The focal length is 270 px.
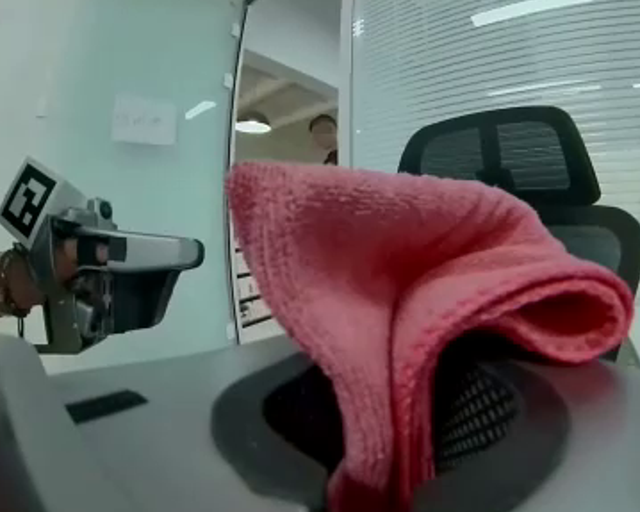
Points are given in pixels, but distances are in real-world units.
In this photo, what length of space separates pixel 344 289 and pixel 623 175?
0.645 m

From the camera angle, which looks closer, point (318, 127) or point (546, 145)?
point (546, 145)

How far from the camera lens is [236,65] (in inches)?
53.26

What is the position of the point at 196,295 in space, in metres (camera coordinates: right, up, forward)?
(-0.639, -0.216, 1.455)

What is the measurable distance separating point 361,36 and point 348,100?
0.798ft

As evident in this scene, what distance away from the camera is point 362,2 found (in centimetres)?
67.7

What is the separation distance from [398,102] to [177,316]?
1.405 m

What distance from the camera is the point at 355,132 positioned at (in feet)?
2.547

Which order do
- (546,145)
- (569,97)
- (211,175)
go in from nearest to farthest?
(546,145) < (569,97) < (211,175)

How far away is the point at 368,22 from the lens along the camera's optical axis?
2.225ft

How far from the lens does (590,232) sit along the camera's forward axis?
0.316 m

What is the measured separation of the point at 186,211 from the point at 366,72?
3.576 feet

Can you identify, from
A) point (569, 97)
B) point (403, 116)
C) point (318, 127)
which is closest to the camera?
point (569, 97)

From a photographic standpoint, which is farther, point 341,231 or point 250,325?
point 250,325

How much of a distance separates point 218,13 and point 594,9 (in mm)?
1795

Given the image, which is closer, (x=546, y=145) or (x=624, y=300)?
(x=624, y=300)

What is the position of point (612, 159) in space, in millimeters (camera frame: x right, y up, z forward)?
(582, 163, 311)

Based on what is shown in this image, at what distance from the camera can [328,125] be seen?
1922 millimetres

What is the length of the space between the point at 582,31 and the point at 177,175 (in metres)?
1.641

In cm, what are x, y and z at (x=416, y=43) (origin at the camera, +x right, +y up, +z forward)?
(24.6, 60.3, 57.8)

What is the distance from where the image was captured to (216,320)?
1541 millimetres

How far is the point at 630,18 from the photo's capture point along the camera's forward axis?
16.9 cm

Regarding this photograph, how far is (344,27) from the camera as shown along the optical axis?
2.381ft
